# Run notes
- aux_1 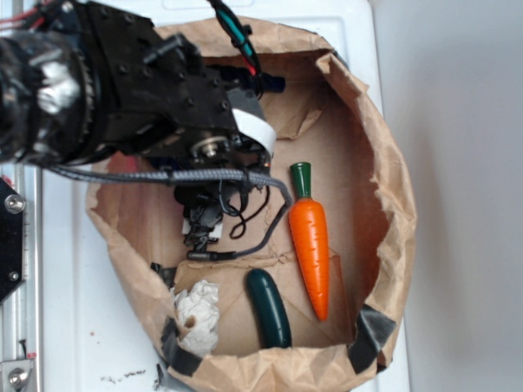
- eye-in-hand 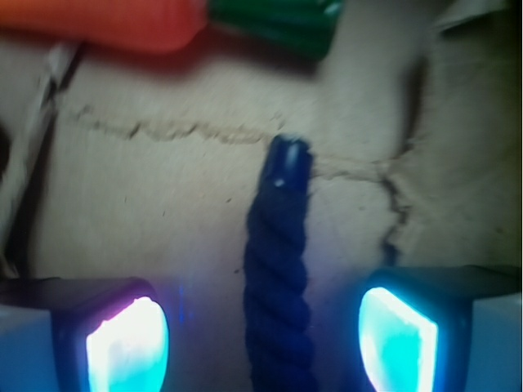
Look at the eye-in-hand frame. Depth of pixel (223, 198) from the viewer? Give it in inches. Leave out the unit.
3.1
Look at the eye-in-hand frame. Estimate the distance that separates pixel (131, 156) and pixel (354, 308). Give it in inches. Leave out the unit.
3.1
